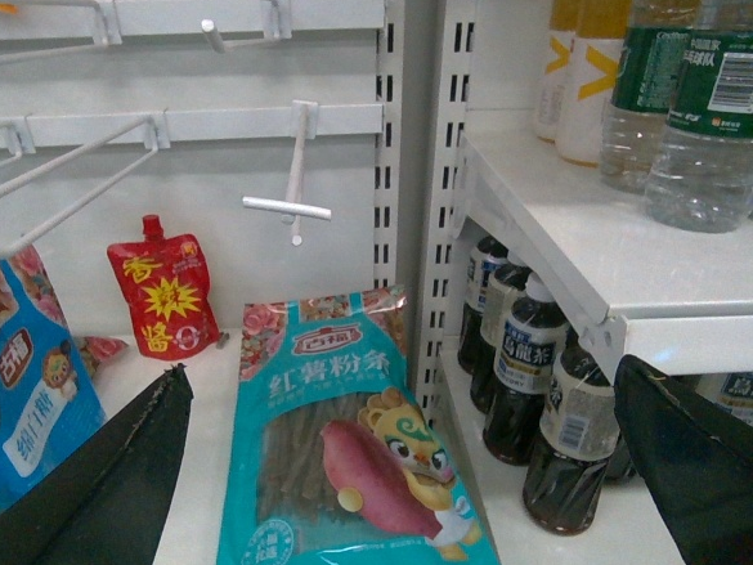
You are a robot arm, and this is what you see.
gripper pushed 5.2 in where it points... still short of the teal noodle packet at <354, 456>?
yes
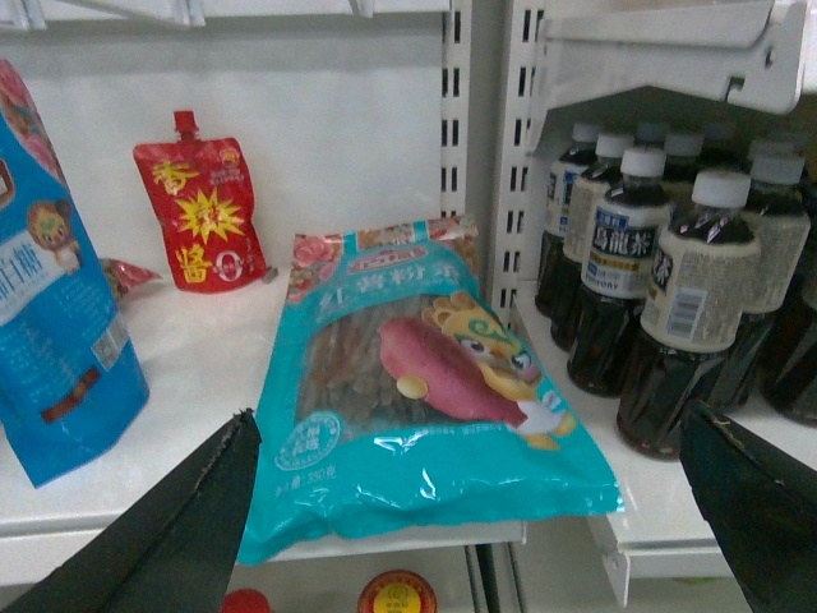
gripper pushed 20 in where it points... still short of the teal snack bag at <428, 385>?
no
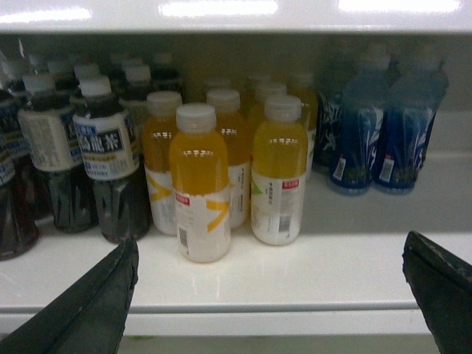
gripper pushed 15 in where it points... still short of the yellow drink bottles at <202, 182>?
no
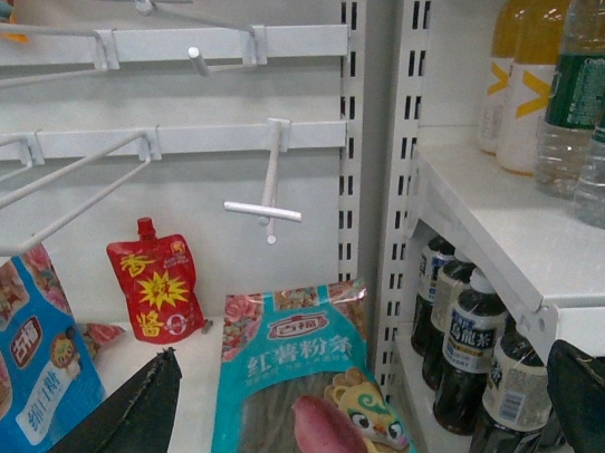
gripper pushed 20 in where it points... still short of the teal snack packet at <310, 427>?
no
